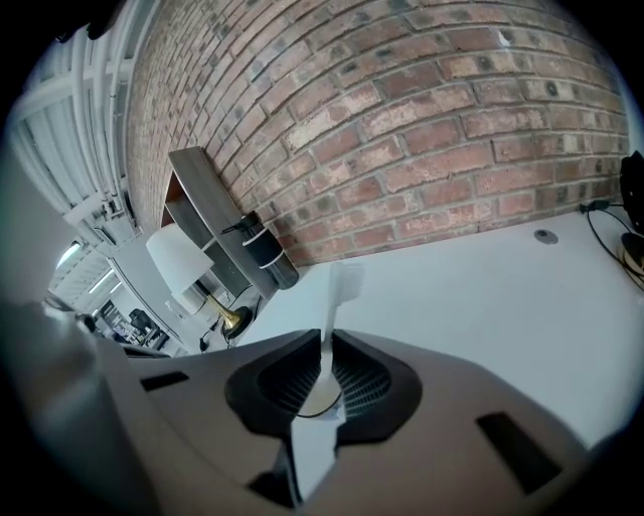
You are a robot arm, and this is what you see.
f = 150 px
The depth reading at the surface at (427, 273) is 27 cm.
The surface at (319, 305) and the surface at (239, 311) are 31 cm apart.
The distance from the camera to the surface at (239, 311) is 47 cm.
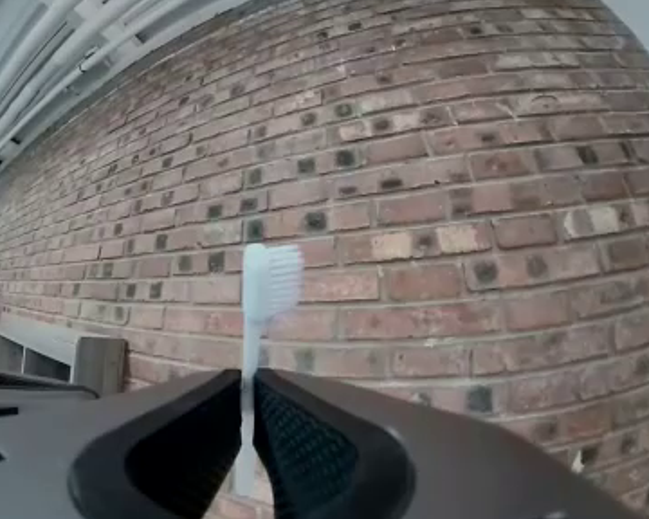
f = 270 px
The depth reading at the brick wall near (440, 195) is 44 cm.
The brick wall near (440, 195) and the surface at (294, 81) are 42 cm apart.
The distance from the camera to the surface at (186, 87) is 69 cm.
